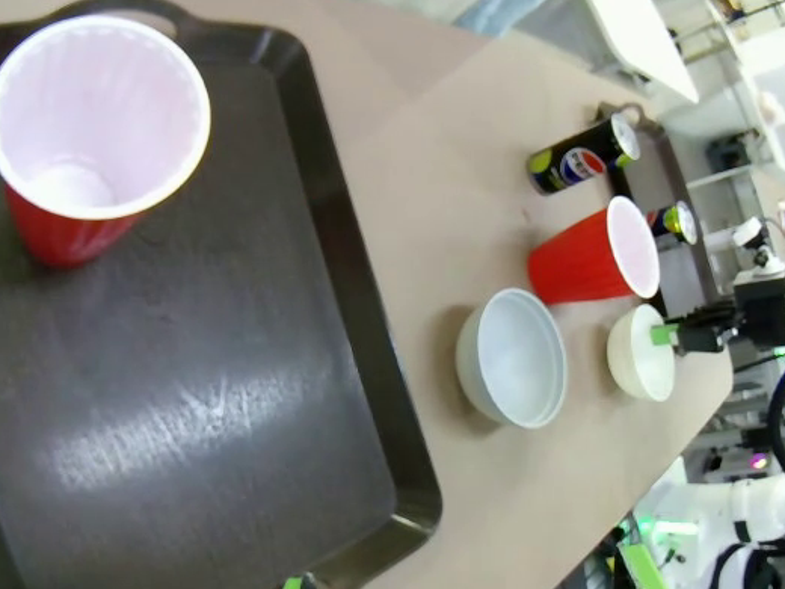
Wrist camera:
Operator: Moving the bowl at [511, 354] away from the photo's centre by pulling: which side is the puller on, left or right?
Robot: right
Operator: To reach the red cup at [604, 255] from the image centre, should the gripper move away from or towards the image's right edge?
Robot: towards
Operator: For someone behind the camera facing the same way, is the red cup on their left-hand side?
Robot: no
